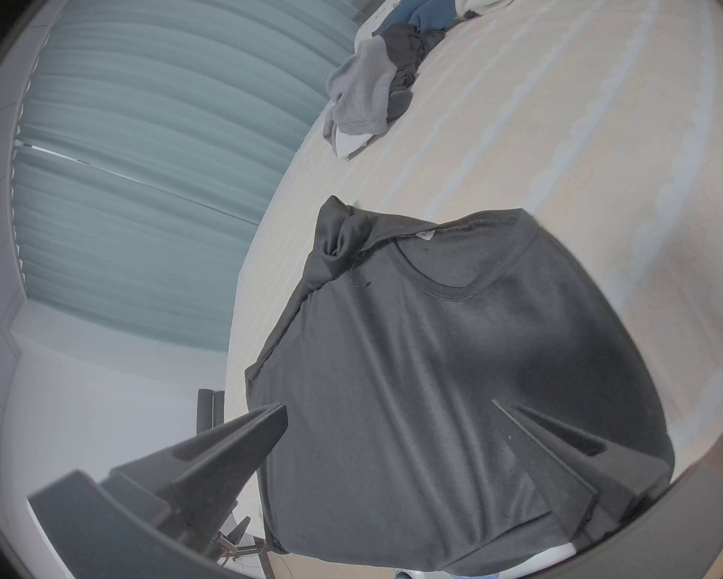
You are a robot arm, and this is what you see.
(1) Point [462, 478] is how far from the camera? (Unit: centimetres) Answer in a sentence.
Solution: In camera coordinates, point [462, 478] has a depth of 9.9 cm.
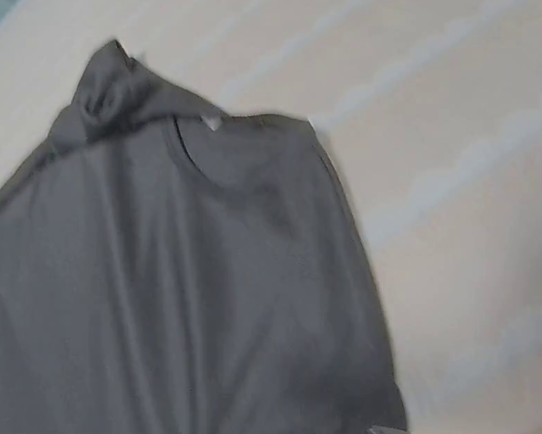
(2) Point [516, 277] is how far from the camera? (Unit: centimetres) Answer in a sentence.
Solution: In camera coordinates, point [516, 277] has a depth of 14.6 cm.
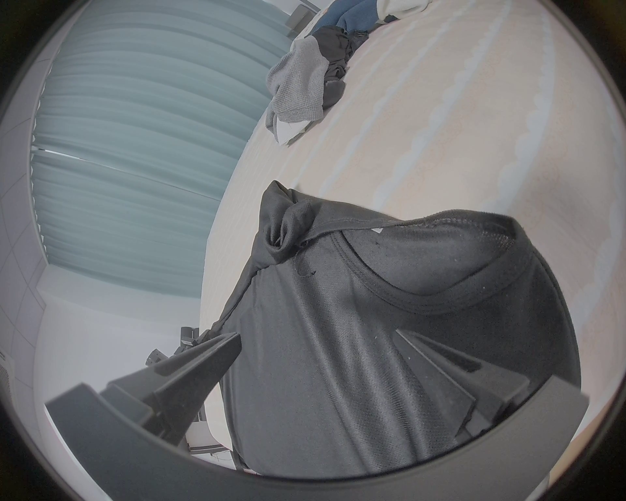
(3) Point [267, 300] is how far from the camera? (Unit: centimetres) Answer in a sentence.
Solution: In camera coordinates, point [267, 300] has a depth of 23.5 cm.
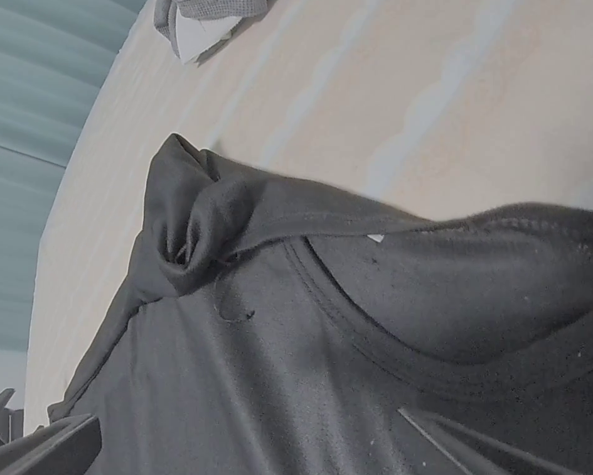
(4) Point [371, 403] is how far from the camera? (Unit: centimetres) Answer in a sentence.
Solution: In camera coordinates, point [371, 403] has a depth of 11.2 cm.
